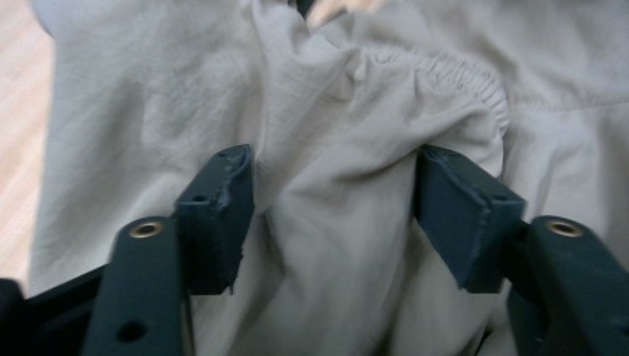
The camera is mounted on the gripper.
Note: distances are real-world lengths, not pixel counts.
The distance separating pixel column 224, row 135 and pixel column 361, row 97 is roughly five centimetres.
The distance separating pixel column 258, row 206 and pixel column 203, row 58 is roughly eight centimetres.
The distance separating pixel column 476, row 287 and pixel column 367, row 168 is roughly five centimetres.
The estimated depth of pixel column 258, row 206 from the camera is eleven centimetres.
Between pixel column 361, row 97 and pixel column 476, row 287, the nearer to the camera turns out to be pixel column 476, row 287.
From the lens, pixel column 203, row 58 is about fourteen centimetres away.
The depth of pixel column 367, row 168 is eleven centimetres.
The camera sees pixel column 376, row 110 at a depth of twelve centimetres.
